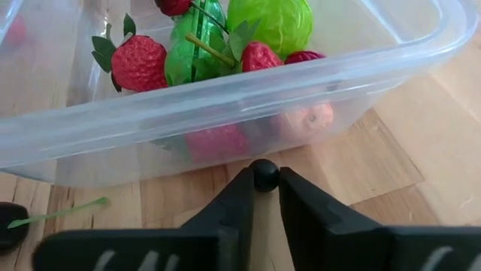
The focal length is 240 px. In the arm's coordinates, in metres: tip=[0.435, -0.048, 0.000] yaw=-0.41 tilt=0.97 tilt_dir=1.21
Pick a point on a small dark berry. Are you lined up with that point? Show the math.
Small dark berry: at (264, 175)
Spot straight below the gripper: (268, 177)
Error right in the image ~ -0.001 m
Error up in the image ~ 0.001 m
Image right, in the arm's axes = (cos(yaw), sin(yaw)) = (cos(-0.41), sin(-0.41)) = (0.917, -0.399)
Image up, in the arm's axes = (-sin(yaw), cos(yaw)) = (0.399, 0.917)
Move = error right * image right + error up * image up = -0.001 * (0.917, -0.399) + 0.001 * (0.399, 0.917) = (-0.001, 0.001) m
New position = tip + move = (0.435, -0.048) + (-0.001, 0.001) = (0.434, -0.047) m
Distance to move = sqrt((-0.001)**2 + 0.001**2) = 0.001 m
Lined up (within 0.02 m)? 0.001 < 0.02, so yes
